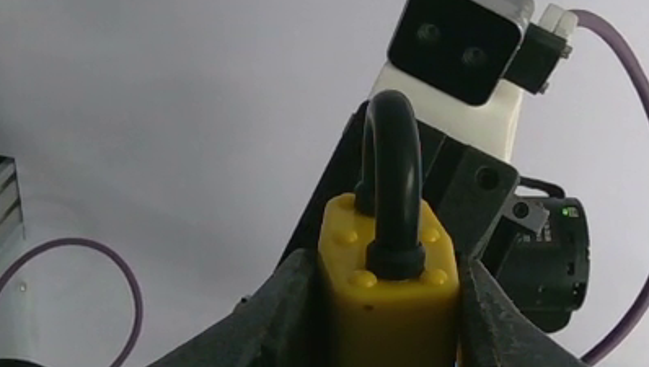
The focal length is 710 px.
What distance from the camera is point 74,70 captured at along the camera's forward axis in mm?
657

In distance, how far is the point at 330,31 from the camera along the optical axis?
24.59 inches

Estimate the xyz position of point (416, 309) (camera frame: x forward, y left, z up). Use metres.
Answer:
(0.121, -0.016, -0.022)

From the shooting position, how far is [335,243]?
0.13m

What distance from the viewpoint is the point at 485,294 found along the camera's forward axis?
11.4cm

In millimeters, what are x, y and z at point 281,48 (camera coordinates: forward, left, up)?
(635, 36, 120)

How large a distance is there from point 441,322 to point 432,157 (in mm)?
117

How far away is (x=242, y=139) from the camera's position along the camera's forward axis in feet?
2.22

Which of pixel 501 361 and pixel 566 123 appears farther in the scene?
pixel 566 123

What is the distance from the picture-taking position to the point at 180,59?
645 mm

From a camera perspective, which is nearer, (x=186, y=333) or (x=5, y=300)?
(x=5, y=300)

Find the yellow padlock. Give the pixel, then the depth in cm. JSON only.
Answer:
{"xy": [390, 344], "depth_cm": 12.3}

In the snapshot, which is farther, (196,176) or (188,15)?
(196,176)

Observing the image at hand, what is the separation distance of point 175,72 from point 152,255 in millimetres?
199

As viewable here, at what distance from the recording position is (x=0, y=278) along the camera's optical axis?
705 mm

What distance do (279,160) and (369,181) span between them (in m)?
0.55

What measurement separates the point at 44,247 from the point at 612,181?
0.56 meters

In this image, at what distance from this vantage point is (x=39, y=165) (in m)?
0.70
